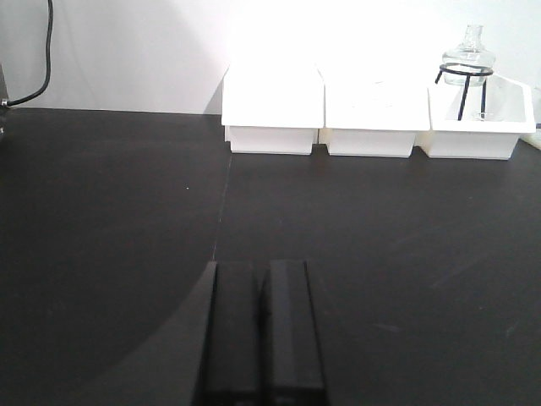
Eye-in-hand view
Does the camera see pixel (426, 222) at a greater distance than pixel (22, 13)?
no
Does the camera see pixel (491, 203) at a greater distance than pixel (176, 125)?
no
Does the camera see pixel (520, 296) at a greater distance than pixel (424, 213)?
no
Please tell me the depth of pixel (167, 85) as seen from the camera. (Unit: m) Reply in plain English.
Approximately 0.835 m.
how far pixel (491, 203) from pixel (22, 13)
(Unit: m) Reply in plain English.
Around 0.839 m, point to point.
